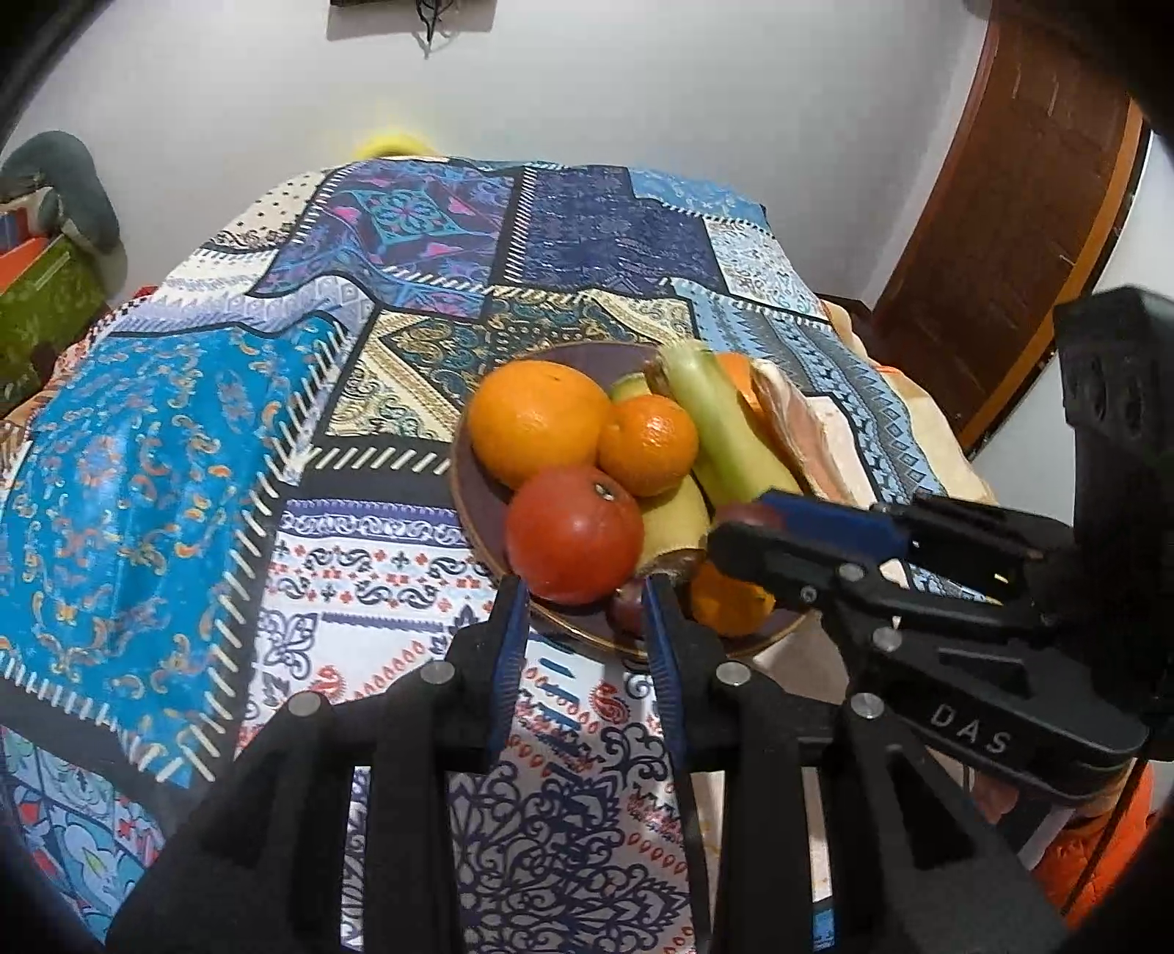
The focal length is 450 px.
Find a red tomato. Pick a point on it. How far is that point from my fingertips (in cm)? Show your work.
Where the fingertips would meet: at (587, 590), depth ≈ 13.1 cm
Red tomato: at (572, 525), depth ≈ 13.8 cm
Forward = object depth − fingertip depth = 13.8 − 13.1 = 0.7 cm
Right of the fingertips ≈ -0.4 cm
Down from the fingertips ≈ -1.9 cm
Distance = √(forward² + right² + down²) = √(0.7² + (-0.4)² + (-1.9)²) = 2.1 cm
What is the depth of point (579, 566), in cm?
13.8
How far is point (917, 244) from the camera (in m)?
1.44
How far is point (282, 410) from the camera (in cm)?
18.3
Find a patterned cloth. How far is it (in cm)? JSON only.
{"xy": [230, 525], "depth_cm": 14.6}
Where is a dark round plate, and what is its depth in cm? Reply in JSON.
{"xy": [483, 501], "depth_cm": 17.9}
